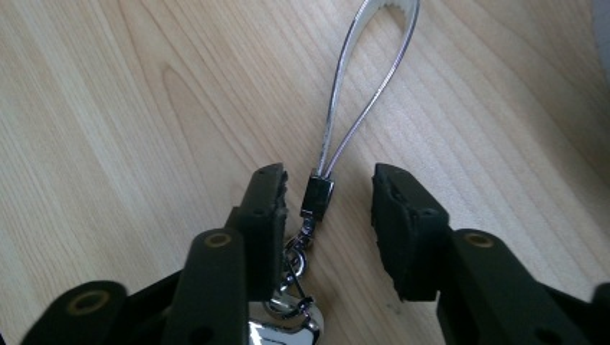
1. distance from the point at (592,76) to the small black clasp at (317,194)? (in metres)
0.109 m.
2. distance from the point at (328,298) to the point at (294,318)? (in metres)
0.020 m.
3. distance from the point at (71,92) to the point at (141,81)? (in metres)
0.033 m.
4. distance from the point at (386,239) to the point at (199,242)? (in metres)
0.051 m.
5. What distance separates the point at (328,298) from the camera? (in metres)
0.123 m.
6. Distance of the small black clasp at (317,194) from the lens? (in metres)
0.108 m.
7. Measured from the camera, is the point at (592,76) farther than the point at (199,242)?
Yes.
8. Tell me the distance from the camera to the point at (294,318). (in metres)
0.108 m.
